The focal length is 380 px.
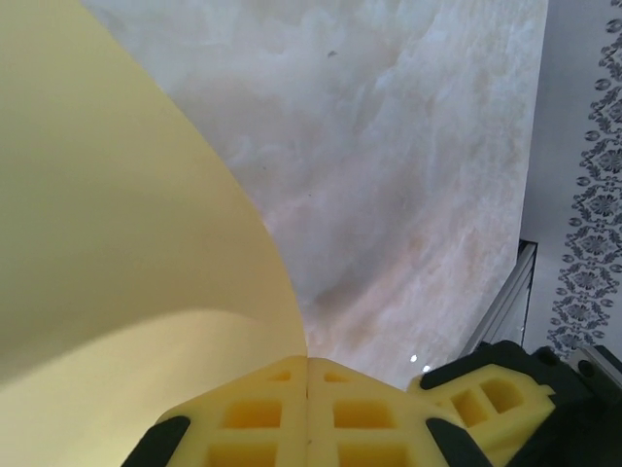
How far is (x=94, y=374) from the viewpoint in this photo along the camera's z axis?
4.13 inches

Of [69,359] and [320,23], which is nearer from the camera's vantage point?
[69,359]

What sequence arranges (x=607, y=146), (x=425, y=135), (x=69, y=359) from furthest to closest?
(x=607, y=146) > (x=425, y=135) > (x=69, y=359)

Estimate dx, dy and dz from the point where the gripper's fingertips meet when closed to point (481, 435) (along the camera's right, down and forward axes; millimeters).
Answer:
(45, 17, 3)

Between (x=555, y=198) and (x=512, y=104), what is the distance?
0.26 m

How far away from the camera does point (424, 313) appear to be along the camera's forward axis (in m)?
0.28

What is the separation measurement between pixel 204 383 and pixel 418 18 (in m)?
0.20

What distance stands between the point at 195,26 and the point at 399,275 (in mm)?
179

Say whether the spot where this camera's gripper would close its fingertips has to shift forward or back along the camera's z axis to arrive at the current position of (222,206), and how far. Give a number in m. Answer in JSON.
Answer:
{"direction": "forward", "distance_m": 0.031}

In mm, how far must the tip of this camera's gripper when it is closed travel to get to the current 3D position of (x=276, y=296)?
62

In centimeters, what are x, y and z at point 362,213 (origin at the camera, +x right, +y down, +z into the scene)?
(2.8, -1.1, 19.0)

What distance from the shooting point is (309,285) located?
171mm

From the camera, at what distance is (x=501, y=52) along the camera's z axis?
0.954ft

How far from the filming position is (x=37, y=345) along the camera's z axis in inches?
3.65

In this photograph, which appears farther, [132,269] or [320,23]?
[320,23]

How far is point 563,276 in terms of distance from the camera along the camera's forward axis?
0.57 metres

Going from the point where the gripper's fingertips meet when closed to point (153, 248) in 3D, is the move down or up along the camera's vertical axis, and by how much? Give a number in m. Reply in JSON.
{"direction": "up", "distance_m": 0.031}

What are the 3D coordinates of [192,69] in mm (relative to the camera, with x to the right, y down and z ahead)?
(-32, -47, 108)

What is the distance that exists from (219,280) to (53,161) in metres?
0.06

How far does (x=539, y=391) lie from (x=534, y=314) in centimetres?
61.6

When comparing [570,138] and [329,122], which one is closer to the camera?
[329,122]

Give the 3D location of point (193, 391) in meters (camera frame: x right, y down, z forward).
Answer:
(-0.039, 0.054, 0.132)

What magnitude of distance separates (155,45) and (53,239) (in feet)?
0.18

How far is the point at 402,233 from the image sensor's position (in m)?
0.23

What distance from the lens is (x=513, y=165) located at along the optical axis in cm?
38.3

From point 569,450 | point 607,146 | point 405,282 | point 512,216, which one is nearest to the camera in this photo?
point 569,450

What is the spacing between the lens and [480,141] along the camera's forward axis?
0.973 feet
